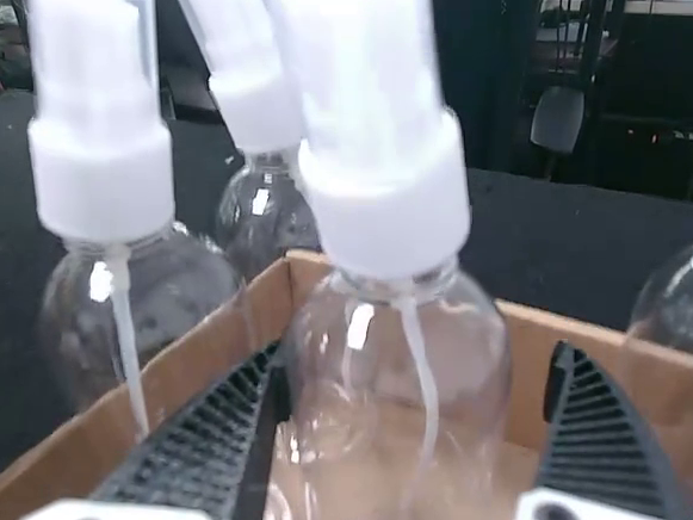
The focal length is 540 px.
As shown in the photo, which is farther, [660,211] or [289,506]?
[660,211]

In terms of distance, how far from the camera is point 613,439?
0.085 metres

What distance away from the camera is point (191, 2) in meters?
0.110

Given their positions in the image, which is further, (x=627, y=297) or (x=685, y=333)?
(x=627, y=297)

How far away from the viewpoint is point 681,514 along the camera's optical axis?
73 millimetres

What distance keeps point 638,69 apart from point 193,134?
1250mm

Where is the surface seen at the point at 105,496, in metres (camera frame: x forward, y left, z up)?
(0.082, 0.036, -0.035)

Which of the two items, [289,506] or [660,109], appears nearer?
[289,506]

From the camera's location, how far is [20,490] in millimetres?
116

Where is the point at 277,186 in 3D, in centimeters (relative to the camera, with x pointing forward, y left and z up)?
(13.4, 1.7, 1.8)

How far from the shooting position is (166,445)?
91 mm

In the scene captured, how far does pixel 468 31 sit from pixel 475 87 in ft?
0.179

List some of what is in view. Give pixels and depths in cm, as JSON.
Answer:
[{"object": "bottle", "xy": [388, 371], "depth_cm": 9.4}]

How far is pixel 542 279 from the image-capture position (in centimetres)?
24.3

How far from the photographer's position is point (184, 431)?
0.094m

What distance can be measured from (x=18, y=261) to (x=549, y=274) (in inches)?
9.99

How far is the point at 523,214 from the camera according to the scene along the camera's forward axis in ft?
0.943

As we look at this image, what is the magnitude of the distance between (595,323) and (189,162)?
0.854ft
